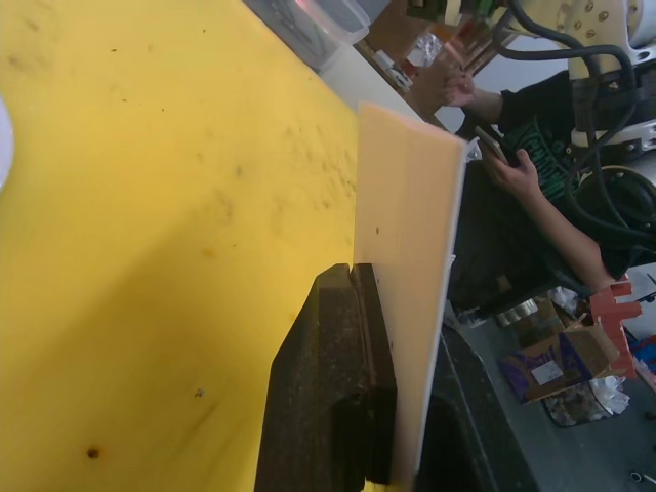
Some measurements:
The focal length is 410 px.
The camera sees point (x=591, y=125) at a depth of thirty-two centimetres.
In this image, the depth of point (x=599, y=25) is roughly twenty-nine centimetres.
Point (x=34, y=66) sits seventeen centimetres from the camera.
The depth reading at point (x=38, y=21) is nineteen centimetres.
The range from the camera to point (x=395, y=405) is six centimetres.
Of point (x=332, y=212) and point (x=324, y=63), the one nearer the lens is point (x=332, y=212).
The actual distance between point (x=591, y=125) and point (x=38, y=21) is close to thirty-seven centimetres.
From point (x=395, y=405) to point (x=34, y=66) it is twenty centimetres.
